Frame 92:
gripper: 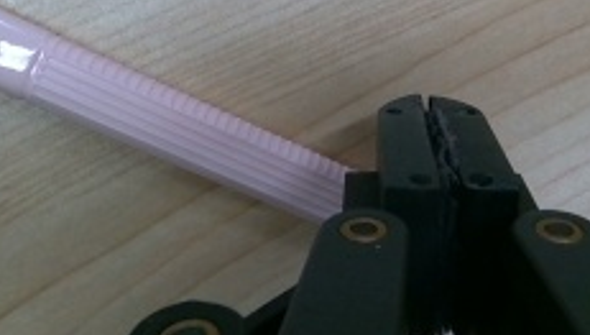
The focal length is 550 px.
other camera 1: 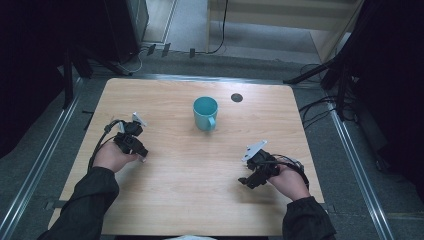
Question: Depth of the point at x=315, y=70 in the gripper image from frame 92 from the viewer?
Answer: 4.2 inches.

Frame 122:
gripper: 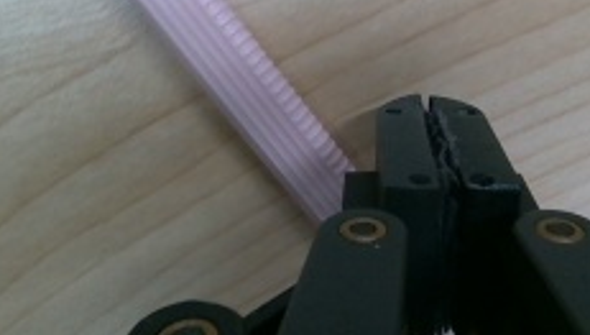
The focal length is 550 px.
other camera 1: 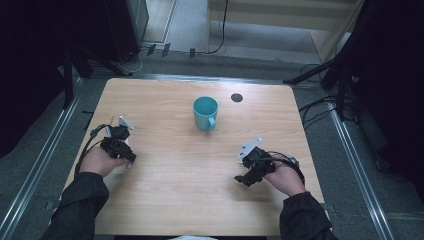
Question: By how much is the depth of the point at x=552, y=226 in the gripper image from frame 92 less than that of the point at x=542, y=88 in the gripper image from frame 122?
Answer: 1.5 inches.

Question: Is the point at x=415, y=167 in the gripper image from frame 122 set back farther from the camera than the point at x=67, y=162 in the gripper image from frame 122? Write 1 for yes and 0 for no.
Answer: 0

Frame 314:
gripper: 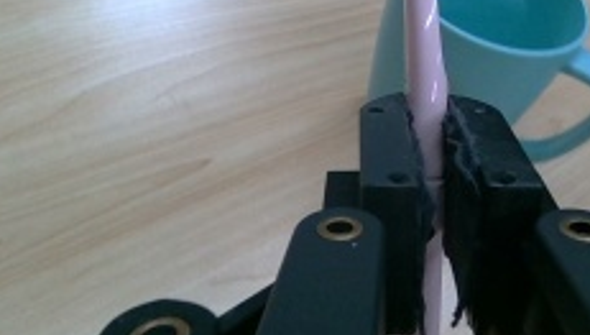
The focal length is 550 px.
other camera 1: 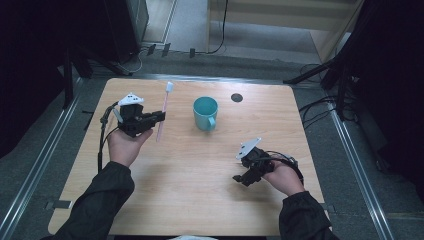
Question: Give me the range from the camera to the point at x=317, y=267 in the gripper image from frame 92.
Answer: 2.6 inches.

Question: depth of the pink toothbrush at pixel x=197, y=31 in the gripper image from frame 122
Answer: 3.8 inches.

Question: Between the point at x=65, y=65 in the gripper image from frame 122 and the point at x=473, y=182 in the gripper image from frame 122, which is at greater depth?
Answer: The point at x=65, y=65 in the gripper image from frame 122.

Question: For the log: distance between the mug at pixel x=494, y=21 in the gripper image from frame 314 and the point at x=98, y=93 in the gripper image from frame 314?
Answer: 8.1 inches.

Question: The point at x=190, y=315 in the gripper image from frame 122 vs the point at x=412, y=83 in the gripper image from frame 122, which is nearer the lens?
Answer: The point at x=190, y=315 in the gripper image from frame 122.

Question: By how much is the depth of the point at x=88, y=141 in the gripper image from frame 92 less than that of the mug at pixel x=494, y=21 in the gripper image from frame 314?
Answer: 6.4 inches.

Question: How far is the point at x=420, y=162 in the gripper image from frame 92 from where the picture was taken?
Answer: 3.1 inches.

